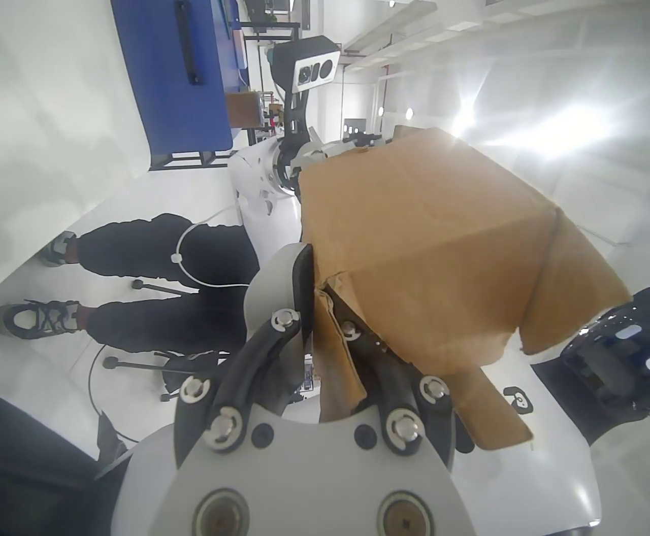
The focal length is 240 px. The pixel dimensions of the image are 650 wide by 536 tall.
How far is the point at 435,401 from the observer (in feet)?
0.222

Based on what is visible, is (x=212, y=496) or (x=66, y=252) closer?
(x=212, y=496)

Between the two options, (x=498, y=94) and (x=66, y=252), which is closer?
(x=66, y=252)

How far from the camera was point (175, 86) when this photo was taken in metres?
0.454

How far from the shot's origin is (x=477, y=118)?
4.460m

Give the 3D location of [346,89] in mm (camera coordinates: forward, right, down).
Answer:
(6303, 808, -4769)

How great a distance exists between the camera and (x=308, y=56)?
0.217 metres

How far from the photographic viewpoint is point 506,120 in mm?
4038

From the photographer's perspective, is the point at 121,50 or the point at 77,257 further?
the point at 77,257

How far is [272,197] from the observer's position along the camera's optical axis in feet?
1.213

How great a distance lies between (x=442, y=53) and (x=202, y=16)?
6726 mm

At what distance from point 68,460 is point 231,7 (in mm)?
1323

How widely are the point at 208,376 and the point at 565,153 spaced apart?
5.450m

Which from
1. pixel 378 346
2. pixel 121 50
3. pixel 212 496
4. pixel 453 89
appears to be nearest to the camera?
pixel 212 496

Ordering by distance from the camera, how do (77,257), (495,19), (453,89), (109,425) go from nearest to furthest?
(109,425) → (77,257) → (495,19) → (453,89)

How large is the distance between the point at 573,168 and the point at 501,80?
2028mm

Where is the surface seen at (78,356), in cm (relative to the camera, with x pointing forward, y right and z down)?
(98.7, -103.0, 38.3)

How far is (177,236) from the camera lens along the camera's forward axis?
2.506 feet

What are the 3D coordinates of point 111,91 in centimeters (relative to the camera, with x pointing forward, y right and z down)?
(35.1, -32.1, -27.7)

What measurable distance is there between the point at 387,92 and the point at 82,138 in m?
7.771

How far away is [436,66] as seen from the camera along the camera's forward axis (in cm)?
500.7

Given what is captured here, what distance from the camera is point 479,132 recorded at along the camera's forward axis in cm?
446.9

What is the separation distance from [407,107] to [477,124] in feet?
6.519
